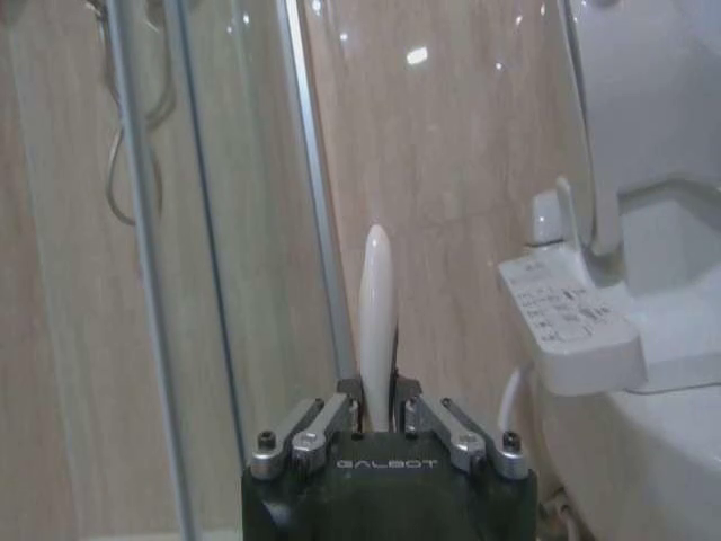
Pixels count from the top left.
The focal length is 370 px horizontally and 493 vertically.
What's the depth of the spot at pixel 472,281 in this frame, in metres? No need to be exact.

Approx. 0.73 m.

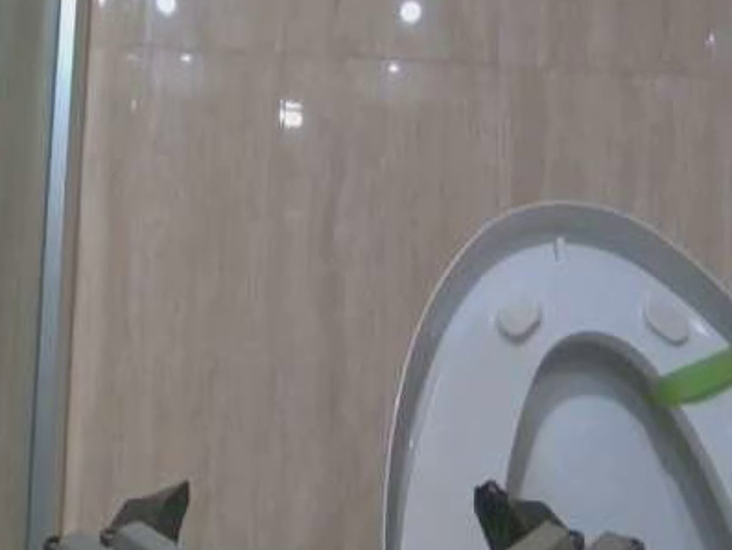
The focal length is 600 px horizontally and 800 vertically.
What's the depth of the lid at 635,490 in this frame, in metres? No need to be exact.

Approx. 0.56 m.

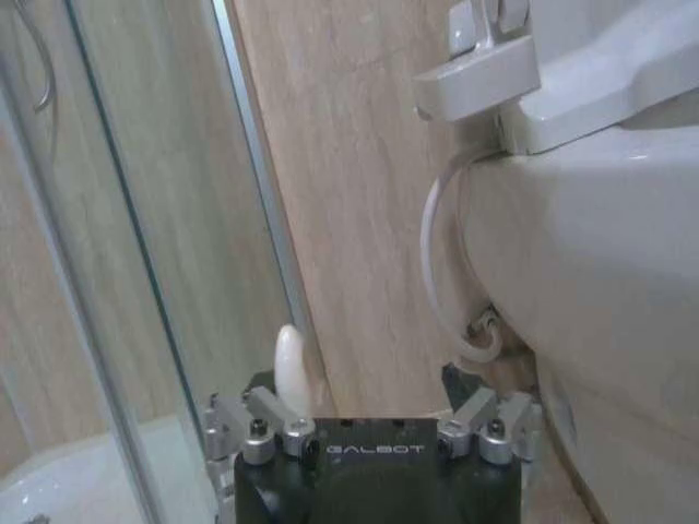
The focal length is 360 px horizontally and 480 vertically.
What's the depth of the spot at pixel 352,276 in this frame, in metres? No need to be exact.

Approx. 0.80 m.

